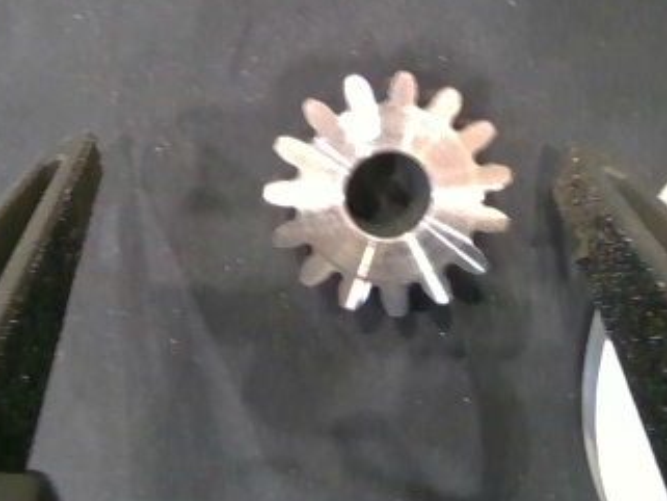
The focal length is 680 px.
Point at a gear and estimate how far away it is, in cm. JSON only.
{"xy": [385, 192], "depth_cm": 13.5}
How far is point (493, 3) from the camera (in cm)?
13.7
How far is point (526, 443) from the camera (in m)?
0.146
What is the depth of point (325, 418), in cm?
14.8
